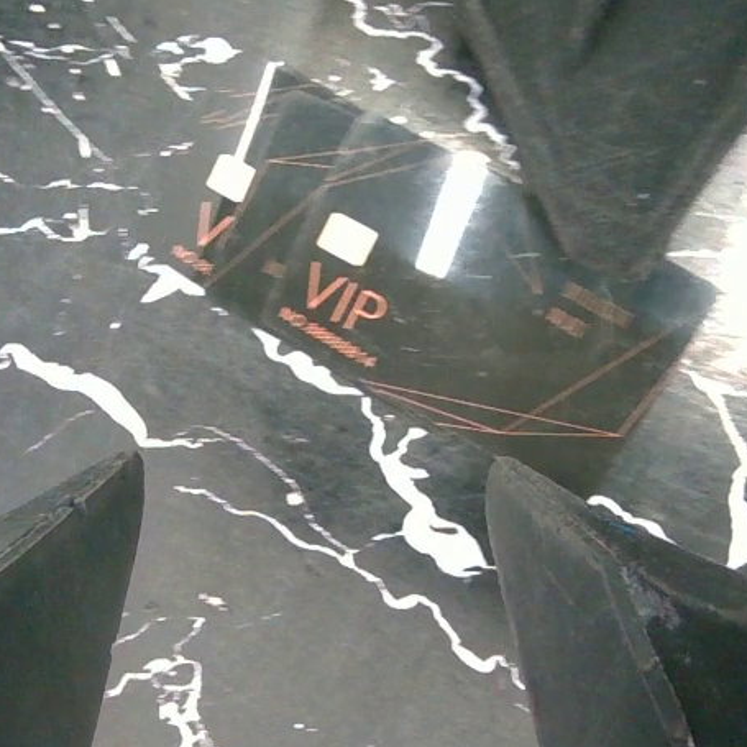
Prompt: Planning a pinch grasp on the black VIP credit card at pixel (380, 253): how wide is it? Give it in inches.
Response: 2.2 in

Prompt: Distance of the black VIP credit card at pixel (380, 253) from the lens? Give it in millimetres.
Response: 162 mm

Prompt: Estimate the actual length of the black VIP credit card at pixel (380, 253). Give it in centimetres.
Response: 10.4 cm

